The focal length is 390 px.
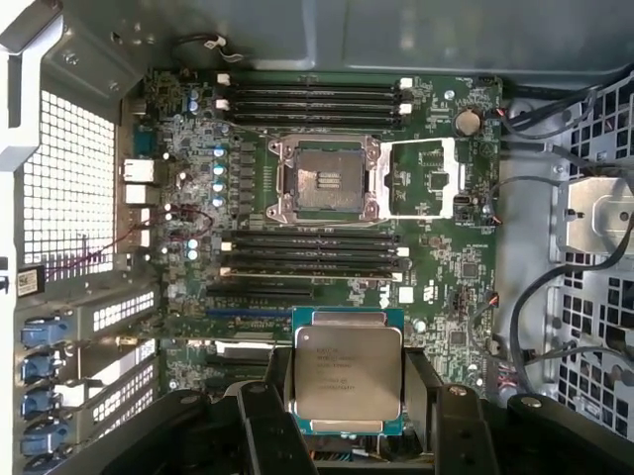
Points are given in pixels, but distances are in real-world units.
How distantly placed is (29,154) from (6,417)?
0.128 metres

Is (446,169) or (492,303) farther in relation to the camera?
(492,303)

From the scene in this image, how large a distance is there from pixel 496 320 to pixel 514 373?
1.83 inches

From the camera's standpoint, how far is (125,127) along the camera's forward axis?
30.6 cm

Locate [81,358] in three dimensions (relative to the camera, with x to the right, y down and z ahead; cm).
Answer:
(-14.1, 7.0, 23.2)

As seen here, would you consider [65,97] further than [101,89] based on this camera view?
No

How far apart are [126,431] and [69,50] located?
217 millimetres

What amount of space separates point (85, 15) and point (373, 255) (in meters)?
0.250

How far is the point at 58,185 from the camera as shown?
9.29 inches

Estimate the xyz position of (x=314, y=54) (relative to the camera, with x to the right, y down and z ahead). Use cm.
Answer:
(-0.3, -14.6, 30.2)

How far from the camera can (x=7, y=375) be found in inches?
7.34

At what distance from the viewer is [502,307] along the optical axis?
1.143ft

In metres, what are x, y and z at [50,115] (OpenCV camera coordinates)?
(-0.157, -0.074, 0.226)

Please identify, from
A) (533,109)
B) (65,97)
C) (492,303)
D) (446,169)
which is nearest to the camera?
(65,97)

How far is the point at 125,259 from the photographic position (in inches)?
12.09

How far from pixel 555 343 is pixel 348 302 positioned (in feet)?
0.621

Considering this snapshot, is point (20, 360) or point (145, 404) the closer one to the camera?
point (20, 360)

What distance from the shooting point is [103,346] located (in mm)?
255

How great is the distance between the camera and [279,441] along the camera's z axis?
8.3 cm

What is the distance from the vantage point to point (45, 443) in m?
0.216

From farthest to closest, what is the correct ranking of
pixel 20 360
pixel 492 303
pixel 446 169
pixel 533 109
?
pixel 533 109
pixel 492 303
pixel 446 169
pixel 20 360

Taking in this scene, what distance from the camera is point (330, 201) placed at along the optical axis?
328 mm

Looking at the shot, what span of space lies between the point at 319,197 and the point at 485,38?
167mm
